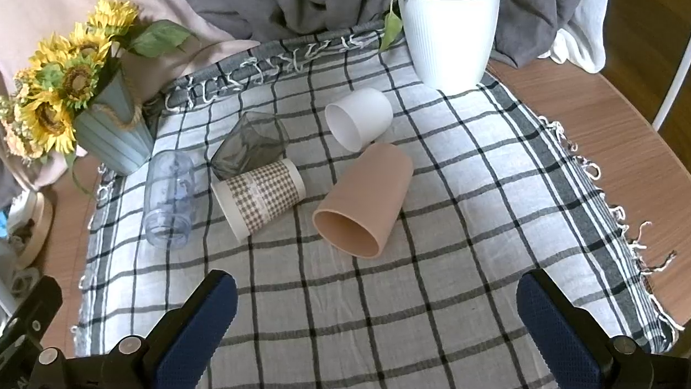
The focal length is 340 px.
Question: Is the tan cup at (357, 217) too wide for gripper fingers that max out at 100 mm?
Options: No | Yes
Answer: No

Question: In the image, is the checked cloth at (348, 369) up or down from the tan cup at (357, 217)?
Options: up | down
Answer: down

Question: On screen, relative to the checked cloth at (348, 369), is the white cup at (360, 117) up or down?
Options: down | up
Answer: up

